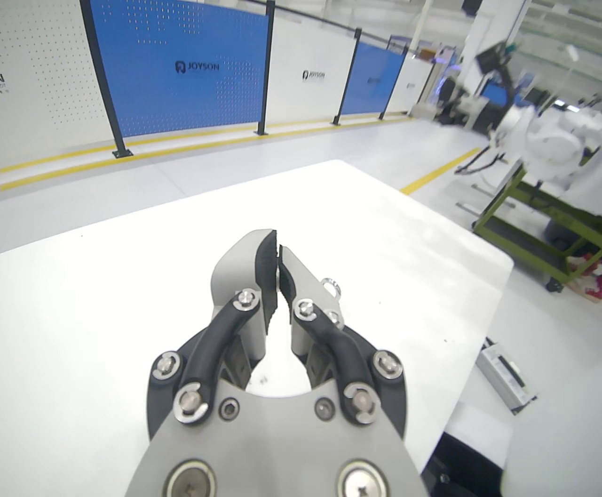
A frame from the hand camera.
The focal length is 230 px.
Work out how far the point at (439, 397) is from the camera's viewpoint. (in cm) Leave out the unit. 28.4
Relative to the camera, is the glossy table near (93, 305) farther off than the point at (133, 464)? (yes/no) Yes
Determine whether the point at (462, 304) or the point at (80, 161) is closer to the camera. point at (462, 304)
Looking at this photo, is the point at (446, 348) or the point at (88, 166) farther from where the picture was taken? point at (88, 166)
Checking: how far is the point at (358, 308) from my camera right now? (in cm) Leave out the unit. 36.7
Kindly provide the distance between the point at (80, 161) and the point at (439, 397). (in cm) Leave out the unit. 230.4
